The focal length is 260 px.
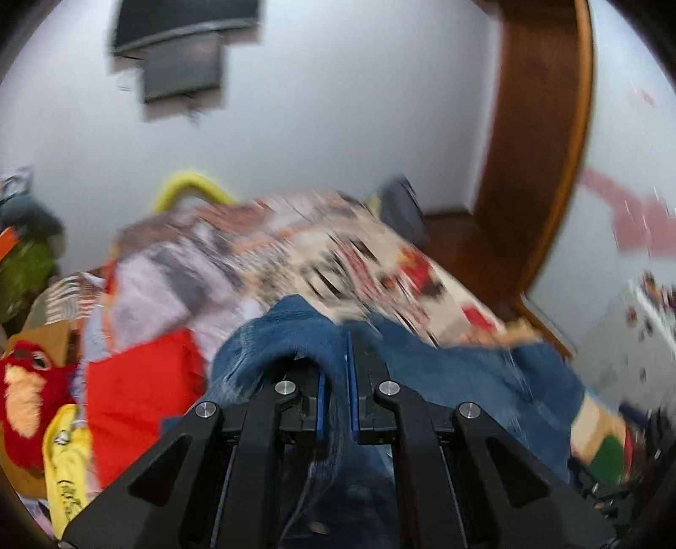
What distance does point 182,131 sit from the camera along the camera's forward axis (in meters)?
0.90

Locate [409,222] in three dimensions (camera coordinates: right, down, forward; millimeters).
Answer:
(414, -294, 1463)

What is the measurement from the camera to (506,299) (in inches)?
49.20

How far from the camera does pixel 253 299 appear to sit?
465 millimetres

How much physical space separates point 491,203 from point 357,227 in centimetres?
170.2

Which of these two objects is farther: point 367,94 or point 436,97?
point 436,97

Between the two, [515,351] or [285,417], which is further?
[515,351]

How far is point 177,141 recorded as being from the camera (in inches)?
36.17

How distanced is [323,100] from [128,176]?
1048 mm

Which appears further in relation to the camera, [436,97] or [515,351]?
[436,97]

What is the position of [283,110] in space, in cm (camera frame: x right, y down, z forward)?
(-26.9, -79.0, 106.0)

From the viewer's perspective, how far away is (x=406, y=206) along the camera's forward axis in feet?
4.81

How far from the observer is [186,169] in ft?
3.34

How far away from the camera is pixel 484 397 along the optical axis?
29.5 centimetres

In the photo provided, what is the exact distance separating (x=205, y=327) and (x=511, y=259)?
191.5cm

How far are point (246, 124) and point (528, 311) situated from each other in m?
1.68

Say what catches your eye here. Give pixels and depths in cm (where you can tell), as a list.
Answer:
- red plush toy [25,389]
- yellow cloth [68,456]
- red garment [140,389]: 25.0 cm

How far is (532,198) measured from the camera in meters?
1.41
